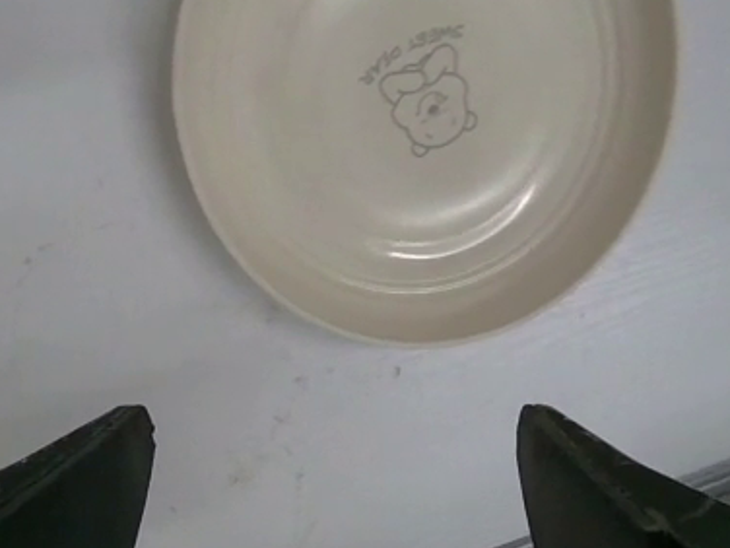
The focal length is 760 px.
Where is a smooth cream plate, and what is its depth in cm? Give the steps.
Pixel: (315, 154)
Opposite edges: (173, 103), (672, 103)
Apparent size = 672 − 173 = 499 px
Real size ≈ 19.5 cm
Depth = focal length × real size ÷ apparent size = 760 × 19.5 ÷ 499 = 29.7 cm
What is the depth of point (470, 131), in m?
0.307
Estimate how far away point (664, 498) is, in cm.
9.3
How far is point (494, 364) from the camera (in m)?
0.354
